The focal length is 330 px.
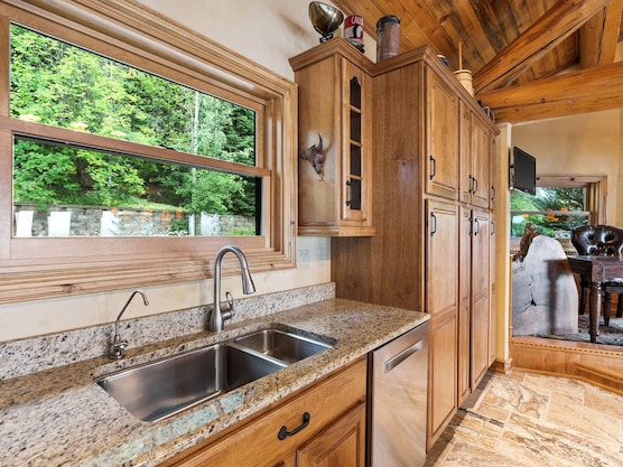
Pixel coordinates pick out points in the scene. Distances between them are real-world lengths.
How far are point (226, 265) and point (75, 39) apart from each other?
0.98 meters

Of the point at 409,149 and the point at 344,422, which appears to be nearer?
the point at 344,422

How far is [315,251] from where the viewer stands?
1.97 meters

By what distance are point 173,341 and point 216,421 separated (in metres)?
0.58

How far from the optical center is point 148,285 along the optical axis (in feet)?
3.91

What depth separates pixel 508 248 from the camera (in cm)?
314

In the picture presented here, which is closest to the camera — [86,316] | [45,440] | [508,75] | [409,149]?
[45,440]

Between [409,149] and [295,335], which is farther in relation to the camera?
[409,149]

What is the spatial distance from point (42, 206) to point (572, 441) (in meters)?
3.03

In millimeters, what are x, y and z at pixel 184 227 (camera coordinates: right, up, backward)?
(-553, 24, -1419)

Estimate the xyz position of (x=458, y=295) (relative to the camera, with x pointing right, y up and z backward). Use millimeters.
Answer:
(930, -390, -2133)

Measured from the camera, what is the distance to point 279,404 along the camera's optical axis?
3.04 feet

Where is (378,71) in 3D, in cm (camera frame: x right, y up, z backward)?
(36, 89, -182)

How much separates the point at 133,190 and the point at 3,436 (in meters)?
0.84

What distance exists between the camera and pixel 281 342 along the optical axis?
4.78ft

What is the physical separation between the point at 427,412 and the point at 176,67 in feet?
6.73

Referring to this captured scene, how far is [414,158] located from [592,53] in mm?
4652

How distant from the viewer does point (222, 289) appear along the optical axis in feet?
4.86

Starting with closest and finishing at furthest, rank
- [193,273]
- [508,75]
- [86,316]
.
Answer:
[86,316], [193,273], [508,75]

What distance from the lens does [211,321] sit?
4.43 feet

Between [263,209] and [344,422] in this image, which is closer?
[344,422]

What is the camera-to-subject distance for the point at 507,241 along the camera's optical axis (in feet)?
10.3

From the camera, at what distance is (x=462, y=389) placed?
2.24 meters
